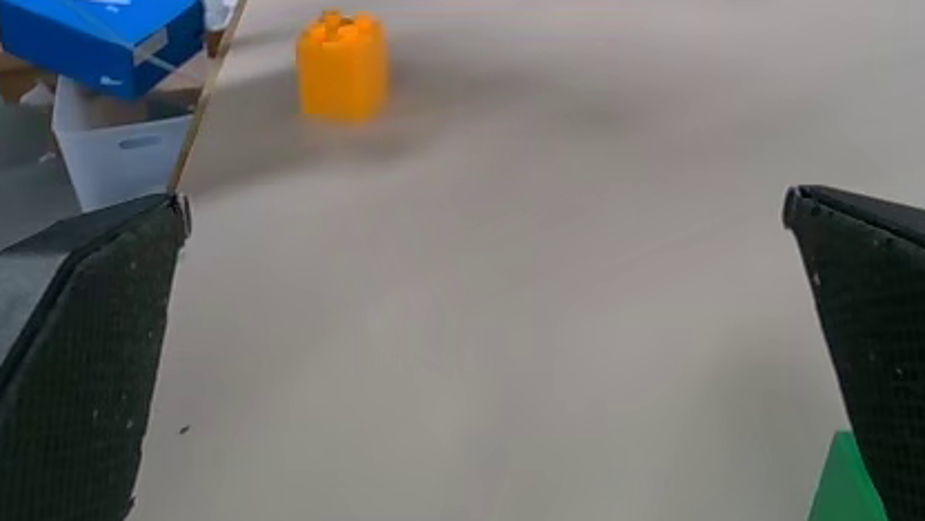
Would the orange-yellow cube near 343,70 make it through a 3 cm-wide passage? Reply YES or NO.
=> NO
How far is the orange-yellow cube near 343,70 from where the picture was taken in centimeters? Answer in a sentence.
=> The orange-yellow cube near 343,70 has a depth from the camera of 38 cm.
